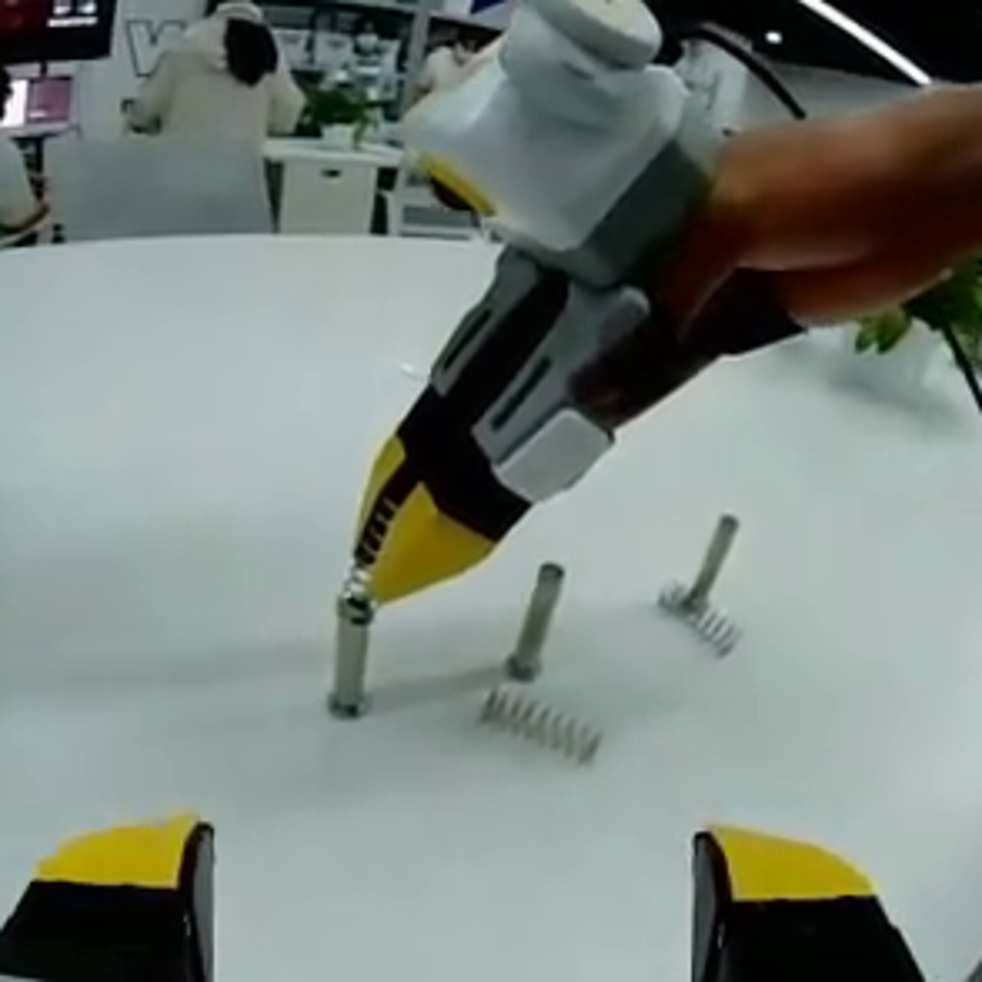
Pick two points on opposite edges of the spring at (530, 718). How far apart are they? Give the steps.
Physical size ≈ 5.3 cm
Edges: (486, 699), (599, 748)
Apparent size = sqrt((599 - 486)^2 + (748 - 699)^2) = 123 px
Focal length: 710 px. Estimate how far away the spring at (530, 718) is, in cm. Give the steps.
Depth = focal length * physical size / apparent size = 710 * 5.3 / 123 = 30.6 cm
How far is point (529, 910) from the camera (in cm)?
21.8
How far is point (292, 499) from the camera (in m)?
0.411
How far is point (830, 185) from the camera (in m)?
0.165
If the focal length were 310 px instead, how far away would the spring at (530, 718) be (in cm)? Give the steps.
Depth = focal length * physical size / apparent size = 310 * 5.3 / 123 = 13.4 cm
